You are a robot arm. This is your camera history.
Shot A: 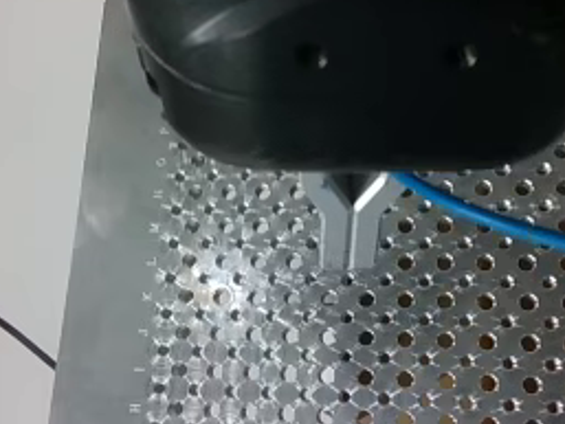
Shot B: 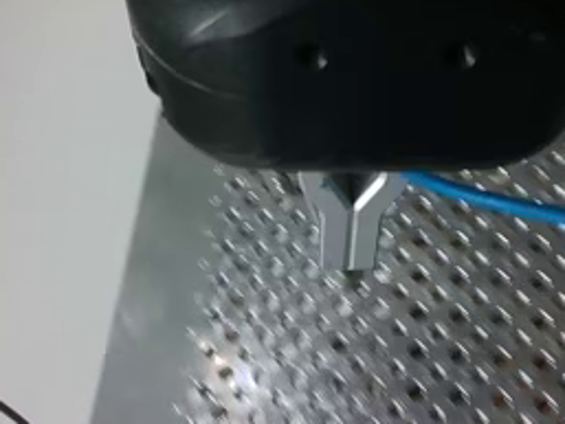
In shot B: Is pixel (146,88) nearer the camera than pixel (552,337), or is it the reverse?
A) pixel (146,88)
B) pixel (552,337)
B) pixel (552,337)
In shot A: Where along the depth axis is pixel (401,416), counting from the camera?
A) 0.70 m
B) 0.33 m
B) 0.33 m
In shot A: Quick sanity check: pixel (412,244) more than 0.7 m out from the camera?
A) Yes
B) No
B) No
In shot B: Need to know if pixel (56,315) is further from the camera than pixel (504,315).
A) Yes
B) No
A) Yes
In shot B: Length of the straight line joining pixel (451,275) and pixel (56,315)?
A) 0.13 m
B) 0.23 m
B) 0.23 m
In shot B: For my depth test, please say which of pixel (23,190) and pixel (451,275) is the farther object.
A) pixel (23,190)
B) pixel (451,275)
A) pixel (23,190)
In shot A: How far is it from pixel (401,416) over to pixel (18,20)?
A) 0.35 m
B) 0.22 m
A) 0.35 m
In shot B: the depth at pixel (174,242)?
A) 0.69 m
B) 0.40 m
B) 0.40 m
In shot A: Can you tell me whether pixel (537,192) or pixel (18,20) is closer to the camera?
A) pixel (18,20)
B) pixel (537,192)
B) pixel (537,192)
